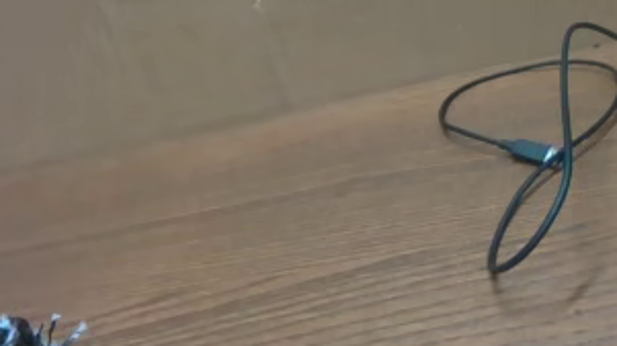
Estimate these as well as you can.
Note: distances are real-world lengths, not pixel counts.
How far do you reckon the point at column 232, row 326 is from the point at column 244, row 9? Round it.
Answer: Approximately 0.32 m.
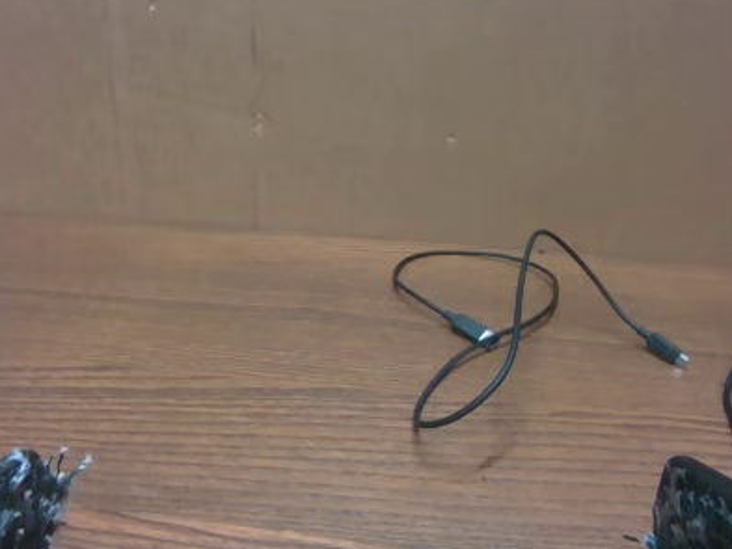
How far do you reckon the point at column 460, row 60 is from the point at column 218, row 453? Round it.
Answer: Approximately 0.40 m.
